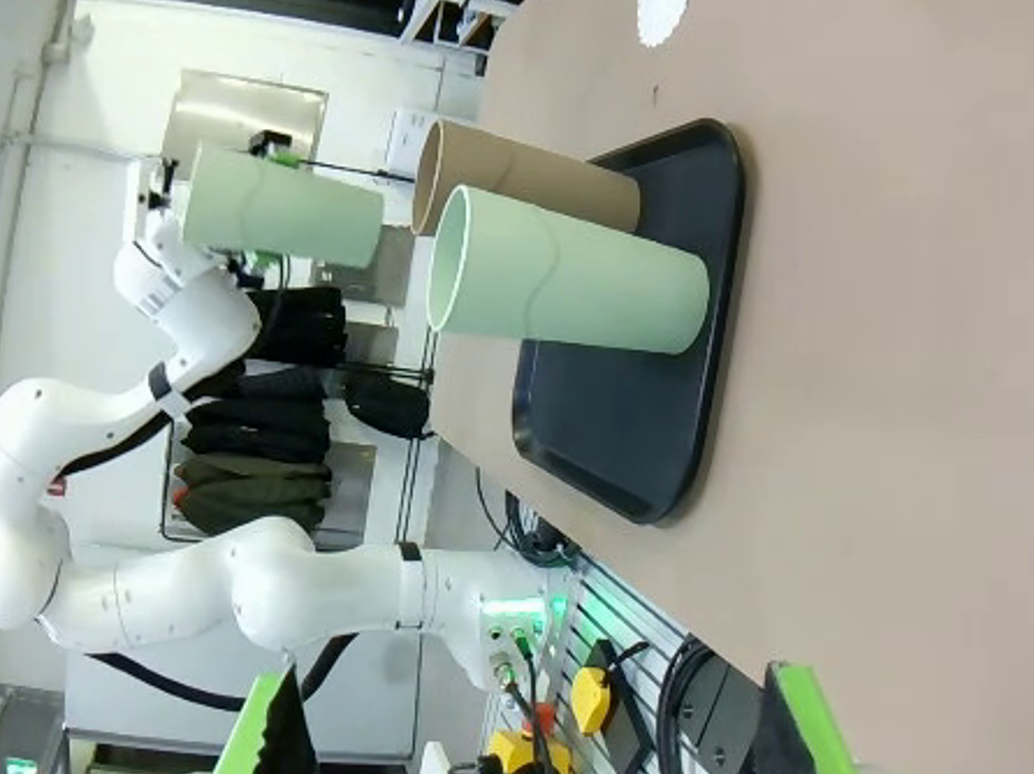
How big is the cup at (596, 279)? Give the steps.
Actual size: about 17.1 cm
Edges: (434, 256), (708, 295)
Apparent size = sqrt((708 - 434)^2 + (295 - 256)^2) = 277 px
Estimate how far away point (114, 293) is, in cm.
404.2
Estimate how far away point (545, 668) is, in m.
1.003
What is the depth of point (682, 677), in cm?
71.6
